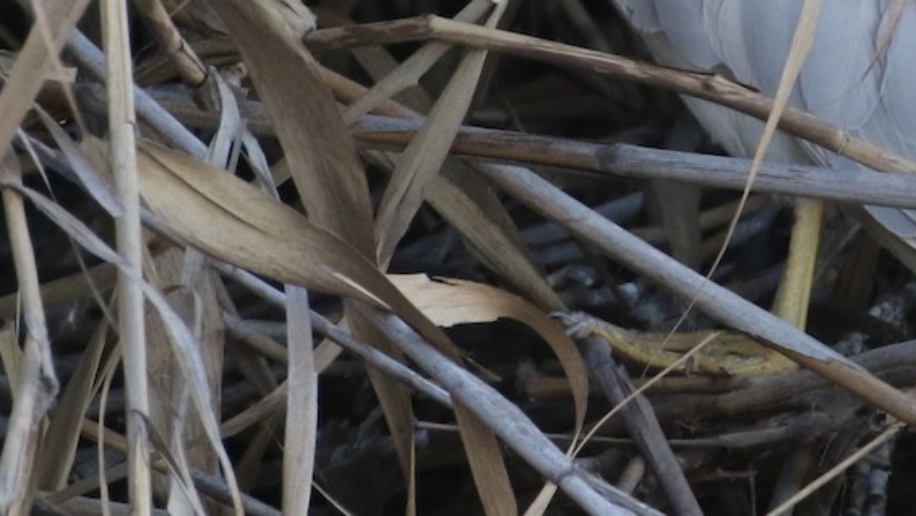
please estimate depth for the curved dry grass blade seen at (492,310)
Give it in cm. 99.8 cm.
